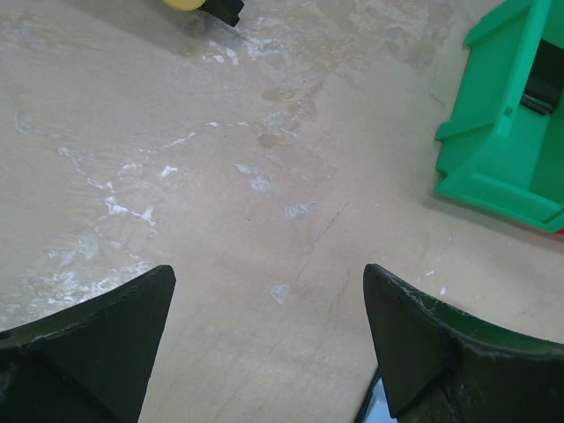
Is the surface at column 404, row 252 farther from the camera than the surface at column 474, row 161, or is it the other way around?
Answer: the surface at column 404, row 252
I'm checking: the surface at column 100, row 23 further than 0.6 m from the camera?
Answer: no
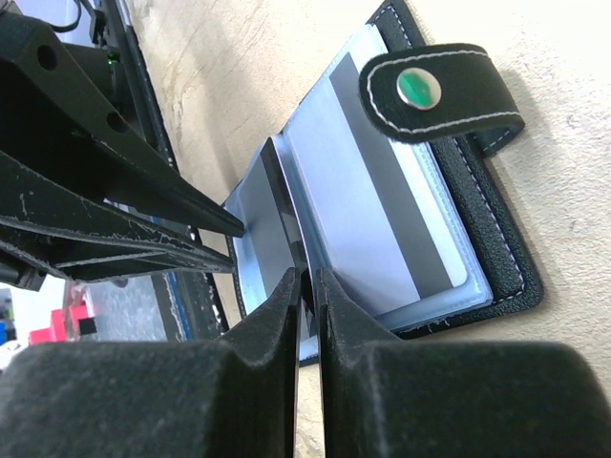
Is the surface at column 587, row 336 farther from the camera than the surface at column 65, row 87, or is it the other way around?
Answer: the surface at column 65, row 87
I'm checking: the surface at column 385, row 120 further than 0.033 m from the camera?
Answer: yes
